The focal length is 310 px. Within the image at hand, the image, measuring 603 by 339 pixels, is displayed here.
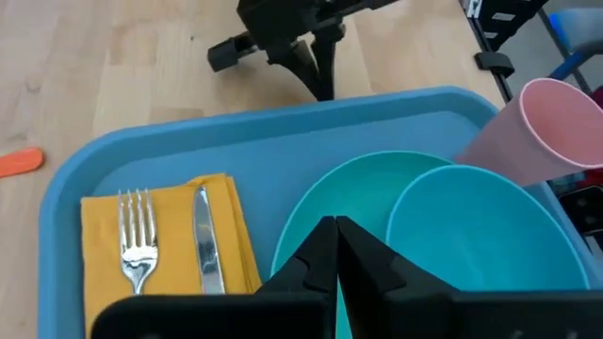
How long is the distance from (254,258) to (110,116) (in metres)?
0.19

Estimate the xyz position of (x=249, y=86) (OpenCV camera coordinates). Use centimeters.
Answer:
(-5.8, -9.2, 32.2)

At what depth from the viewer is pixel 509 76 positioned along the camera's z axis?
42.5cm

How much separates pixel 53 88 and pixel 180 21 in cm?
14.4

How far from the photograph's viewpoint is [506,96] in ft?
1.31

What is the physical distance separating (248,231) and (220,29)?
9.24 inches

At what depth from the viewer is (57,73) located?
28.4 cm

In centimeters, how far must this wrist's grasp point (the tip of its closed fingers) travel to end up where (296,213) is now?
14.1

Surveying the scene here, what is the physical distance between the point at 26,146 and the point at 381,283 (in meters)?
0.32

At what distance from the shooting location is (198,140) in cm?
27.9

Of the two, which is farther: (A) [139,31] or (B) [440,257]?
(A) [139,31]

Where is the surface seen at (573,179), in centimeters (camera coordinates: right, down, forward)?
(28.6, 0.7, 32.1)

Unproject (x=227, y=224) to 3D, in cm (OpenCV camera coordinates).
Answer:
(-6.2, 4.2, 24.6)

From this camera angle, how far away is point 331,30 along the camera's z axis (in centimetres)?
26.4

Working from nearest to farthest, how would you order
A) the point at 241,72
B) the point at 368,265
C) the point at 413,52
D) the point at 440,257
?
1. the point at 368,265
2. the point at 440,257
3. the point at 241,72
4. the point at 413,52

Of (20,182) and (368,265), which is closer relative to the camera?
(368,265)

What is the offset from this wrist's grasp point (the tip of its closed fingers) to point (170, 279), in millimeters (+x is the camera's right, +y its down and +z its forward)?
(-109, 60, 115)

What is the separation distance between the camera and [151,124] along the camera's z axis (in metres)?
0.28

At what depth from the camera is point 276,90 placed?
32.6 cm

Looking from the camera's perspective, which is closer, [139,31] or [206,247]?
[206,247]

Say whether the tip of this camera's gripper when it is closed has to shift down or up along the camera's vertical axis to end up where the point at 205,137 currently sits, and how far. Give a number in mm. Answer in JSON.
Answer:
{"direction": "up", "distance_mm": 51}

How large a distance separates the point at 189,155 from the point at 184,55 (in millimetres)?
120

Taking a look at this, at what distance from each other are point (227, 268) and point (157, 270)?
5.0cm

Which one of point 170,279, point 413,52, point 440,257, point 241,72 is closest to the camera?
point 170,279

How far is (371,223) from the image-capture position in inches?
10.88

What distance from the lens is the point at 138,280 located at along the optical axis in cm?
21.8

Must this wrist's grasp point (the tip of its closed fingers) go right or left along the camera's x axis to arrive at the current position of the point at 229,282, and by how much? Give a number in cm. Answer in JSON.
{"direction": "left", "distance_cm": 6.7}
